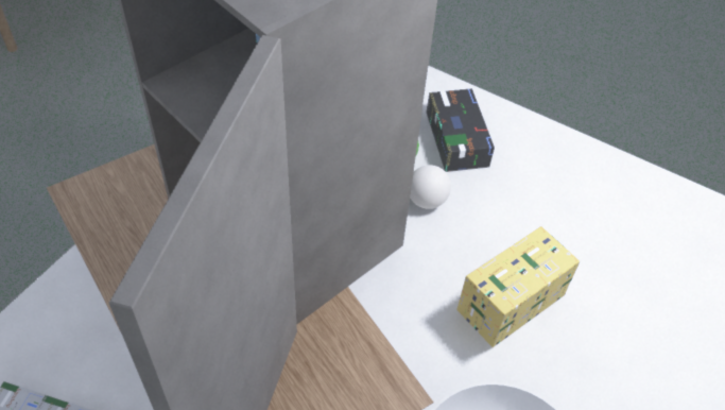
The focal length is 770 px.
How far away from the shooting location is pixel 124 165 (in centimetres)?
103.3

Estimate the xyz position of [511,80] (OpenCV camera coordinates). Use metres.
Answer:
(0.434, -0.364, 2.241)

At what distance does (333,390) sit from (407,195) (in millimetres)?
234

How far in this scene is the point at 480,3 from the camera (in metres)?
2.463

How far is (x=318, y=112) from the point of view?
0.656 meters

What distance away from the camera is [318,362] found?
86.2 cm

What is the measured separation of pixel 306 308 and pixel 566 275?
0.300 metres

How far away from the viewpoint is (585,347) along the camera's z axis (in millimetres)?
888

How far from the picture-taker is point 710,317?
921mm

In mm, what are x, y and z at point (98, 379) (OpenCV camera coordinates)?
(-291, 192, 840)

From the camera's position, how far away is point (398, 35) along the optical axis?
0.669 metres

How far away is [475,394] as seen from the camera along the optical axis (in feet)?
2.635

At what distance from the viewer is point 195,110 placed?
796mm

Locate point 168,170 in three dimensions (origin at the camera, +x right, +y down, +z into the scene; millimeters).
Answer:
(-238, -42, 937)
